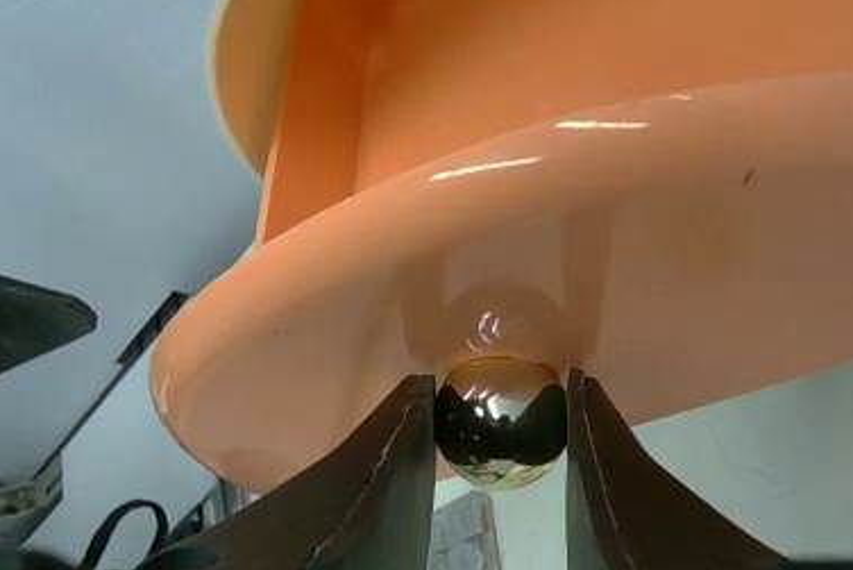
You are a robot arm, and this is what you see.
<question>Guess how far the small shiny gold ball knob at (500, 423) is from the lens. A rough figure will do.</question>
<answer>139 mm</answer>
